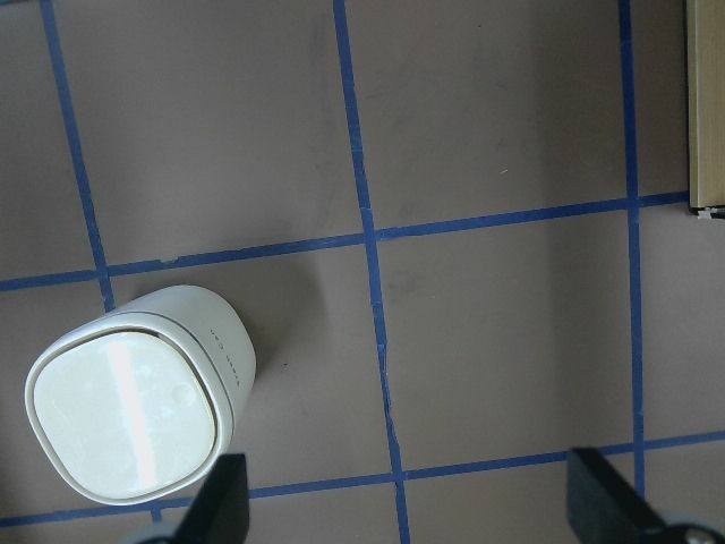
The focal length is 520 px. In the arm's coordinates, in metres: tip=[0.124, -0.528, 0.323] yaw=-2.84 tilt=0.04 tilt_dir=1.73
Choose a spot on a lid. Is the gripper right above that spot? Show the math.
Lid: pixel (121, 407)
Spot straight below the gripper: (381, 291)
Error right in the image ~ -0.178 m
Error up in the image ~ -0.055 m
Image right, in the arm's axes = (cos(yaw), sin(yaw)) = (cos(-2.84), sin(-2.84)) = (-0.955, -0.297)
Image up, in the arm's axes = (-sin(yaw), cos(yaw)) = (0.297, -0.955)
Move = error right * image right + error up * image up = -0.178 * (-0.955, -0.297) + (-0.055) * (0.297, -0.955) = (0.154, 0.105) m
Target = tip + move = (0.124, -0.528) + (0.154, 0.105) = (0.278, -0.423) m
Length of the move = sqrt(0.154**2 + 0.105**2) = 0.186 m
Lined up (within 0.02 m)? 0.186 >= 0.02, so no
